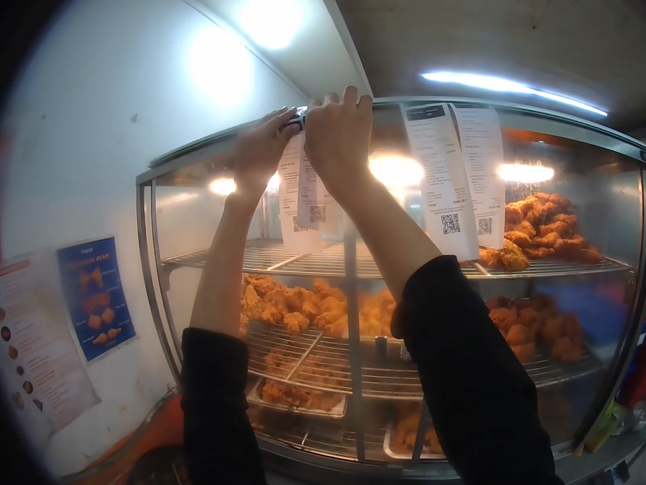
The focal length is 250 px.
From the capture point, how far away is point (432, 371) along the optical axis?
0.154m

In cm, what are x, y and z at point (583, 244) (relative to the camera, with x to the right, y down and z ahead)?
(51.1, -0.4, 28.6)

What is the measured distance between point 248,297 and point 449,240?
641mm

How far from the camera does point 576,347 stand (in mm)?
278

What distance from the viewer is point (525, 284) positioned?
0.717 m

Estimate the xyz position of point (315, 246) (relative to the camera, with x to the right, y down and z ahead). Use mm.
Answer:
(-10, 5, 333)

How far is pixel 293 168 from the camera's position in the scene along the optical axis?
1.046 ft

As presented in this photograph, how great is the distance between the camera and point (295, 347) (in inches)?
27.84

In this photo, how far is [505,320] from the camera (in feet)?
1.490

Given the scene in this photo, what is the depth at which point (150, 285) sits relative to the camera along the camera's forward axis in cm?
52.8

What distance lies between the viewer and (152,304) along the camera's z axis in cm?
53.1

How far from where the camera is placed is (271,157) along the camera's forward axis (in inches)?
11.07

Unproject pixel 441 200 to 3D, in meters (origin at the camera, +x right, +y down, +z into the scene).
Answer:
(0.125, -0.046, 0.242)
